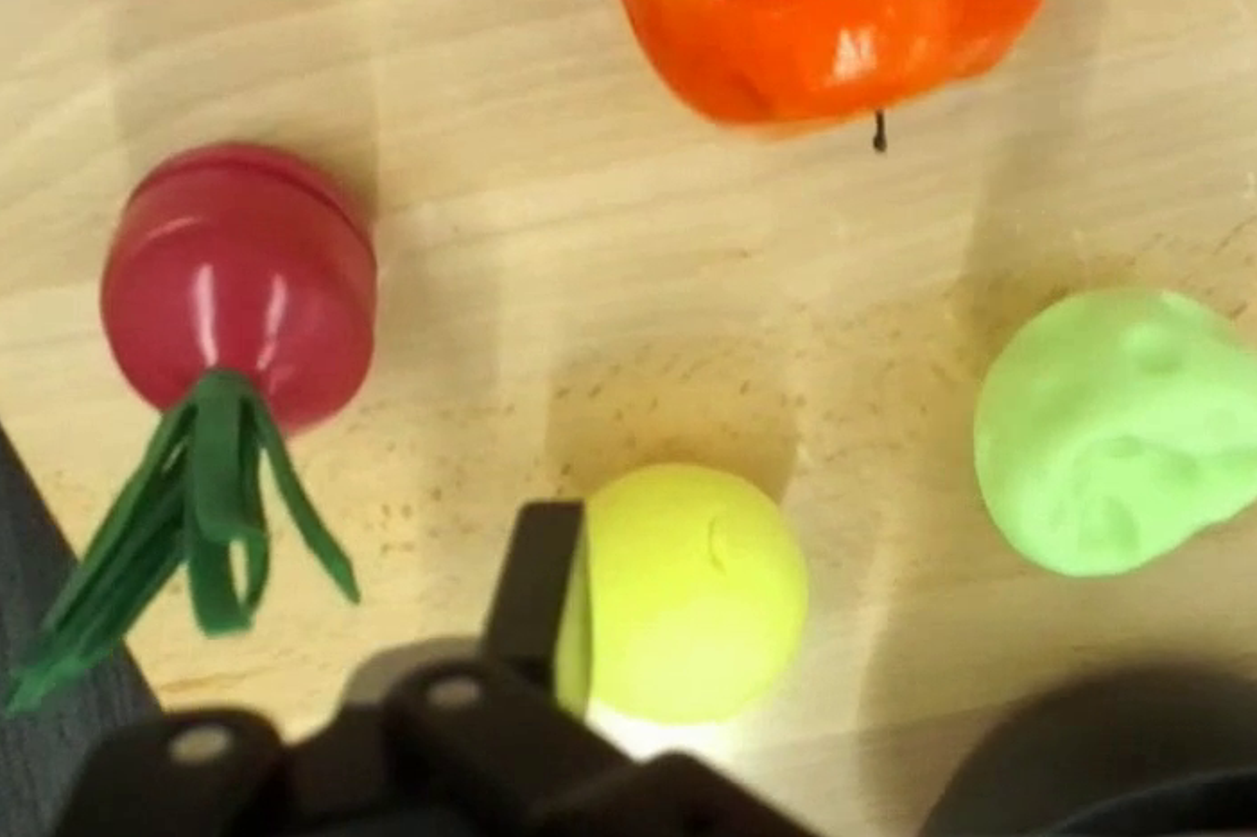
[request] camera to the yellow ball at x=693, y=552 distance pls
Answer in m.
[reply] around 0.277 m
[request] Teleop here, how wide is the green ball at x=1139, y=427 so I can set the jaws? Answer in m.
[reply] around 0.060 m
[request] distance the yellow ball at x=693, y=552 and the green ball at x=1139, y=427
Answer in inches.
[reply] around 3.7 in
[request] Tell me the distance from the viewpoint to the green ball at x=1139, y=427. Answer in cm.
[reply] around 25.9 cm
